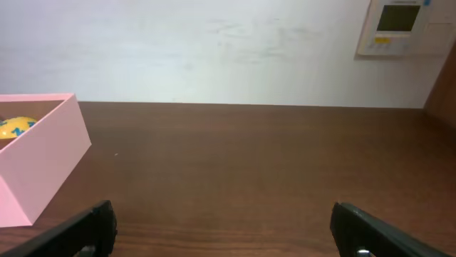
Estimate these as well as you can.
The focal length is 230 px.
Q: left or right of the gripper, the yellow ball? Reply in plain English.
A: Left for the yellow ball.
